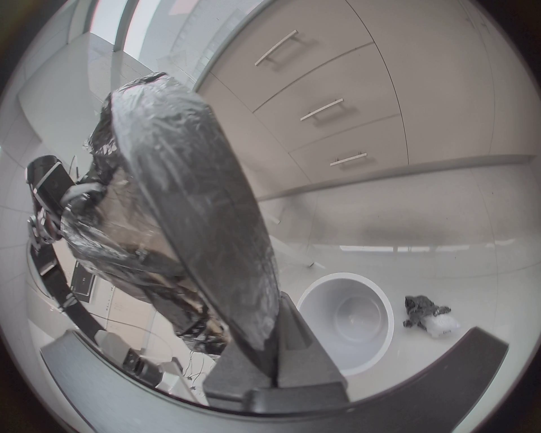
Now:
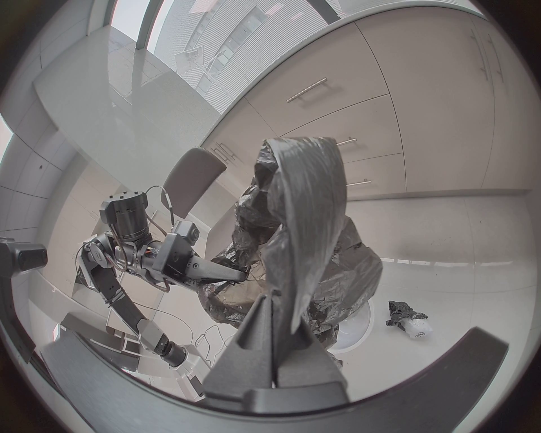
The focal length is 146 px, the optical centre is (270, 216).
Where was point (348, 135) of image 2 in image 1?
[334, 98]
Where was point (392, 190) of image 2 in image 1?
[392, 164]
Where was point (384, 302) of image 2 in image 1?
[401, 299]
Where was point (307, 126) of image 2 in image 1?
[284, 93]
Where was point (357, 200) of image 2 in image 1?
[353, 182]
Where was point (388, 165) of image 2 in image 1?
[385, 131]
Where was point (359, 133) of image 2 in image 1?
[345, 93]
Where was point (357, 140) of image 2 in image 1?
[345, 103]
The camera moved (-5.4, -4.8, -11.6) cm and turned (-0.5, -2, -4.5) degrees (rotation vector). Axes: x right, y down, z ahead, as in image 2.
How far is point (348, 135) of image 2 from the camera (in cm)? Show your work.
Same point in image 1: (334, 98)
Lens distortion: too large to triangulate
Depth: about 44.5 cm
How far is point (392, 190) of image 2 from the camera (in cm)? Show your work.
Same point in image 1: (392, 164)
Lens distortion: too large to triangulate
Depth: about 54.4 cm
